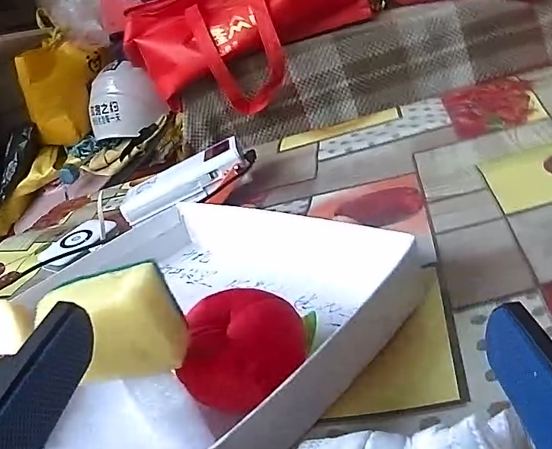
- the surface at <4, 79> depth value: 1086 mm
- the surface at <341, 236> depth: 290 mm
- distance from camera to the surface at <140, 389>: 260 mm
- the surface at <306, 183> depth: 496 mm
